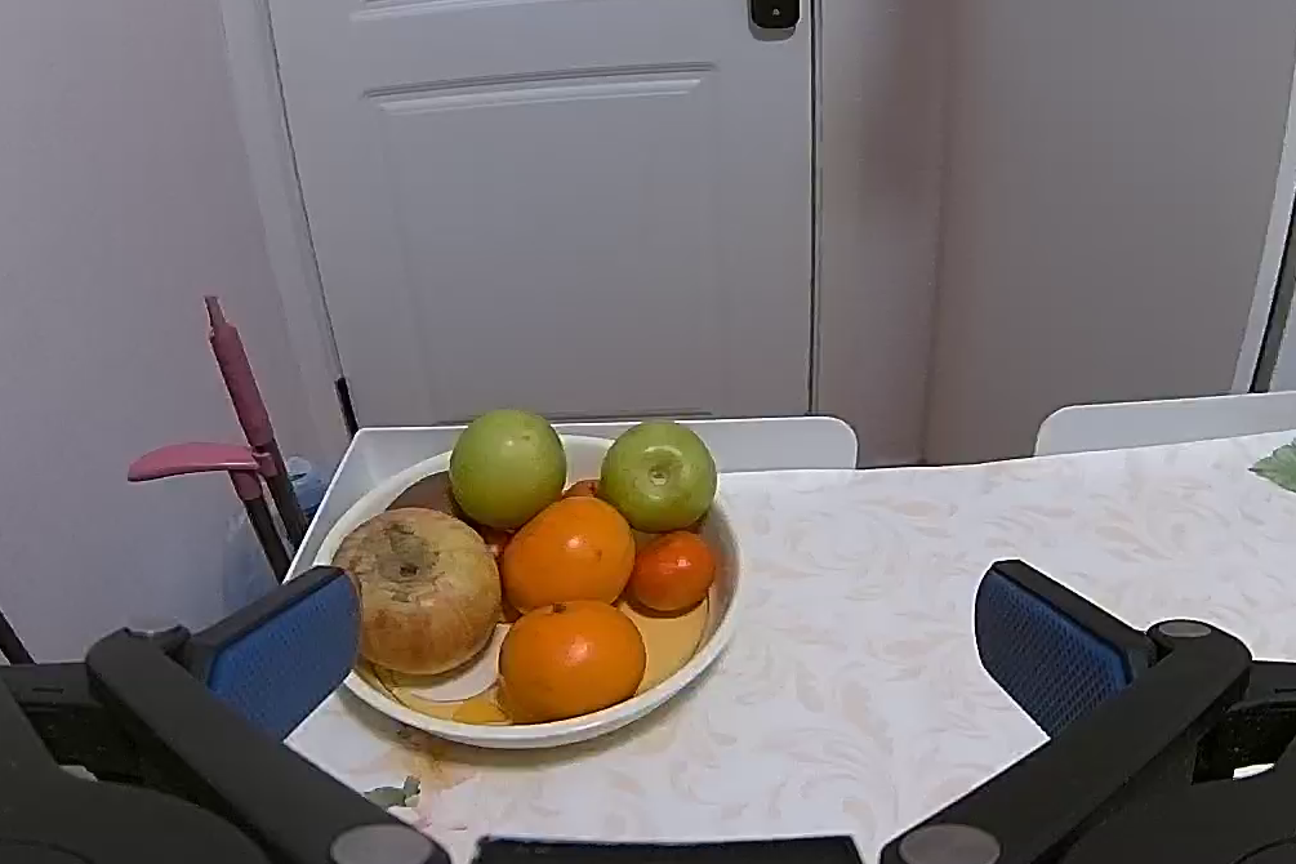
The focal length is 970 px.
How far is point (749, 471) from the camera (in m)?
0.517
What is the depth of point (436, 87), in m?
1.283
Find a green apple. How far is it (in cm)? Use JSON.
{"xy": [654, 471], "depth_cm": 42.9}
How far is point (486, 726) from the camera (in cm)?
33.9
